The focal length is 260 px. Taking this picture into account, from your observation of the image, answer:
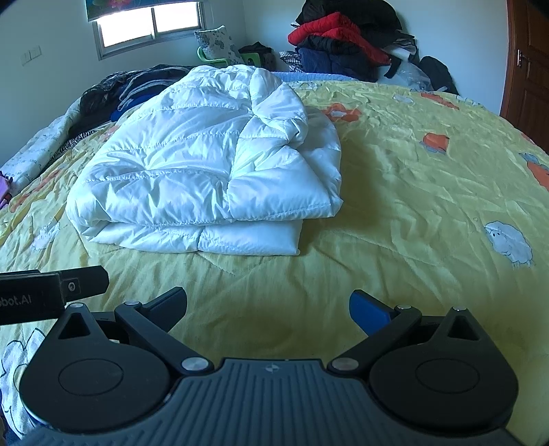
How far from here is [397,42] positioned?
126.7 cm

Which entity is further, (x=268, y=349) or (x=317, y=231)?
(x=317, y=231)

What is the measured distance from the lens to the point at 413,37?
1330 millimetres

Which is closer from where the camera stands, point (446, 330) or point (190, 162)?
point (446, 330)

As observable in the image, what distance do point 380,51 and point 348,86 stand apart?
3.717ft

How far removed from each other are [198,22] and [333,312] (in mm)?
2854

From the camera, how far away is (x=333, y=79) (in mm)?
739

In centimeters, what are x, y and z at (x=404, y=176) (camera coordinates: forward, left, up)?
(27.9, -16.3, 6.5)

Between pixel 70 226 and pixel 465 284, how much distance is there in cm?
45.5

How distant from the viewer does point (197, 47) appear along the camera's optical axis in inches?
77.37

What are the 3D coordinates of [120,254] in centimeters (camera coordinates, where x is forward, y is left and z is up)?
(22.6, 15.3, -2.5)

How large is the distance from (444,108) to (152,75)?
916 millimetres

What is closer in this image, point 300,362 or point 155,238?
point 300,362

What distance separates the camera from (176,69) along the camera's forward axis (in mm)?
727

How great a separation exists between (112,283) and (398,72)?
1907 millimetres

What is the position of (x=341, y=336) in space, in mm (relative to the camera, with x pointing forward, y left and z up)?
(153, -46, -70)

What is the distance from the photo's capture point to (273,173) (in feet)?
0.61

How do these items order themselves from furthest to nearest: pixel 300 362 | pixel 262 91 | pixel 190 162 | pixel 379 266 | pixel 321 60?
pixel 321 60, pixel 262 91, pixel 190 162, pixel 379 266, pixel 300 362

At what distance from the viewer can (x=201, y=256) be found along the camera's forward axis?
0.22 metres

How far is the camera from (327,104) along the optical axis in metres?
0.51

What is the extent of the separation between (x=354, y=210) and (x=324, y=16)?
1.77 meters

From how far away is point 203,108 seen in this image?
247mm

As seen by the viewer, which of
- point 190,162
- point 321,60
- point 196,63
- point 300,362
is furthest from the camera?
point 196,63
